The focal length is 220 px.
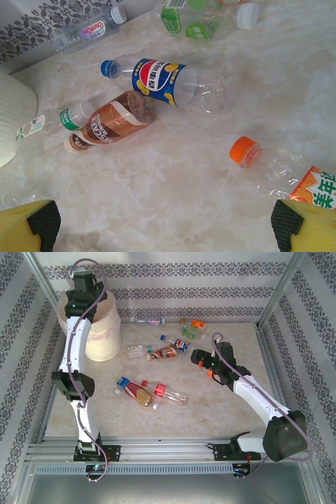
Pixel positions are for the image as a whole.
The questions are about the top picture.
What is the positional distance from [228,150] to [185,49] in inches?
7.43

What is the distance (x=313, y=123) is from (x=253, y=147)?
79 mm

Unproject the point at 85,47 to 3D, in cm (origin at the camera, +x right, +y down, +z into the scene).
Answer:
(-19.1, -18.4, 50.7)

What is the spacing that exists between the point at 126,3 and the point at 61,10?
143mm

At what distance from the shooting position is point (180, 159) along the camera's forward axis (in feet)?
0.986

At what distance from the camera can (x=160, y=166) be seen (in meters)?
0.310

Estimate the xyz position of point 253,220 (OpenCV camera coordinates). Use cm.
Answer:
(9.2, 10.2, 23.6)

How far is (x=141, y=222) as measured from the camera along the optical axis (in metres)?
0.292

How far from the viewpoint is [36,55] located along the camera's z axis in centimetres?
58.1

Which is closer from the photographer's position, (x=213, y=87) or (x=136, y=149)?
(x=213, y=87)

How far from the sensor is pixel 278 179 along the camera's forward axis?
237 mm

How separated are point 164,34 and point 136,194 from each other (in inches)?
11.27

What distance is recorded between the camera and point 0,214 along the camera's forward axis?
0.075 meters

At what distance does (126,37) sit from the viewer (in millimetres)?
453

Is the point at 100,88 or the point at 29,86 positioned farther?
the point at 29,86

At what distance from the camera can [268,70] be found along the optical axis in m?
0.290

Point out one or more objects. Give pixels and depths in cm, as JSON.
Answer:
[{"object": "blue-labelled bottle", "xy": [165, 81], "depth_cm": 28.5}, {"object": "orange-capped bottle", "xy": [265, 162], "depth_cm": 24.9}, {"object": "brown bottle", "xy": [112, 122], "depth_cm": 30.4}]

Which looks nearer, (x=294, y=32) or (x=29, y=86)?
(x=294, y=32)
